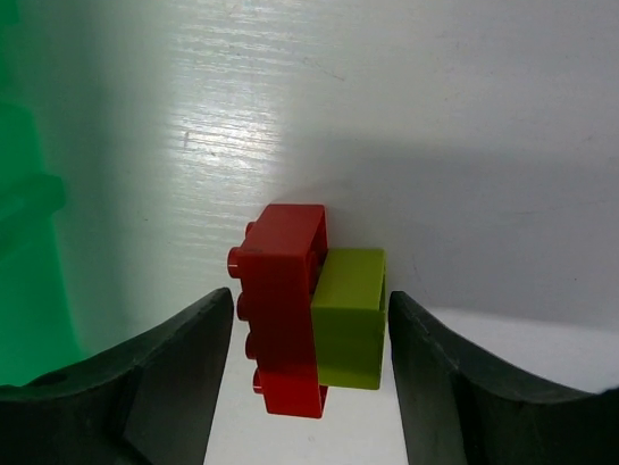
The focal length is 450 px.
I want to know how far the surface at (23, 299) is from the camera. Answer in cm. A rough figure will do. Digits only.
15
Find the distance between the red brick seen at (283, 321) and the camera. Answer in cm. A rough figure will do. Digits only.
12
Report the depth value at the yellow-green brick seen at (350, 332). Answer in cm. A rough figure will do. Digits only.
12
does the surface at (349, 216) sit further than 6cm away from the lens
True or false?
True.
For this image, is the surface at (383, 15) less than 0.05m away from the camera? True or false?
False.
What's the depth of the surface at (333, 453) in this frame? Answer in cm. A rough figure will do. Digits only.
20
